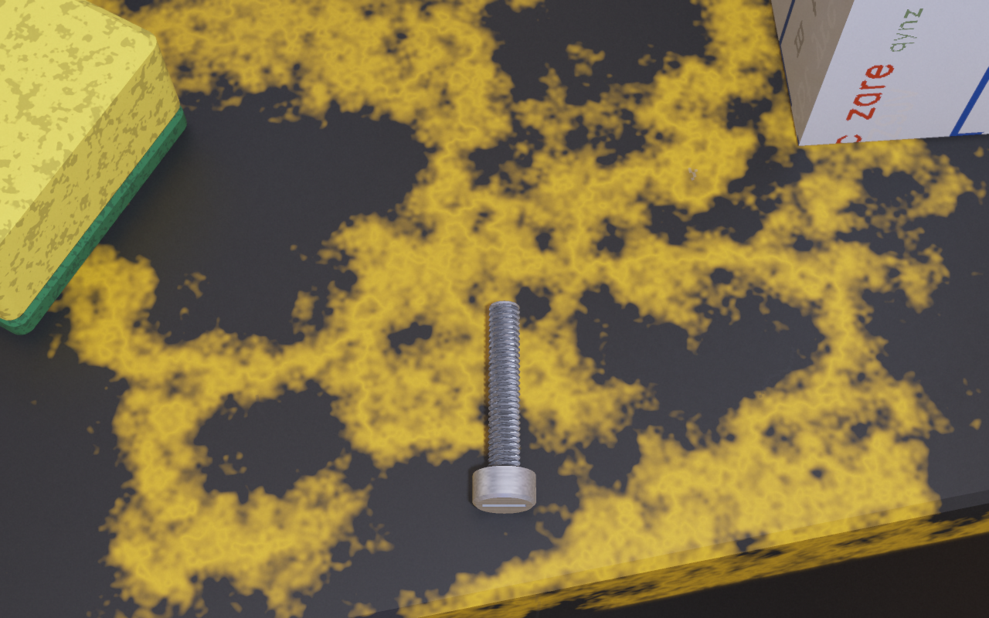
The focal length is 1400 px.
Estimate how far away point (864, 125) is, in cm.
28.1
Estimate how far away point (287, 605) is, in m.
0.248
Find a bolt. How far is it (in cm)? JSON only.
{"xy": [503, 469], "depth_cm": 24.7}
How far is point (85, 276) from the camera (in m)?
0.275
